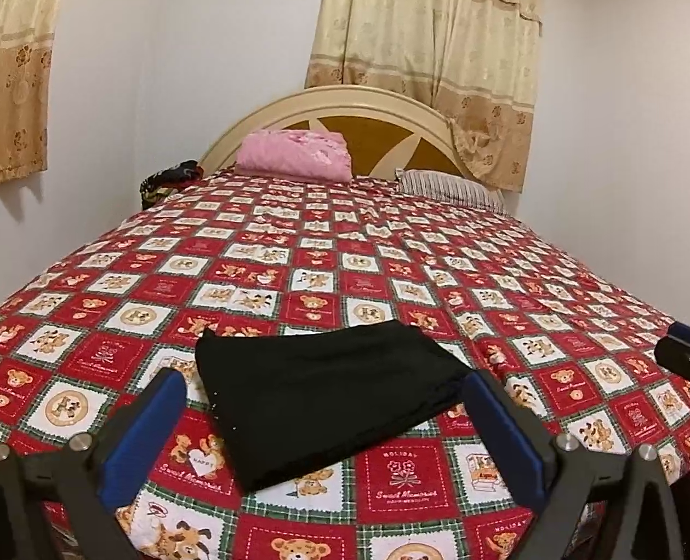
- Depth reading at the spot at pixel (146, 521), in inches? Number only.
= 7.0
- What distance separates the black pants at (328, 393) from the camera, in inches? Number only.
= 12.3
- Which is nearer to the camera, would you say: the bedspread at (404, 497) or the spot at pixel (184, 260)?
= bedspread at (404, 497)
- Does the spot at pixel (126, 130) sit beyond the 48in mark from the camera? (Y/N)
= Y
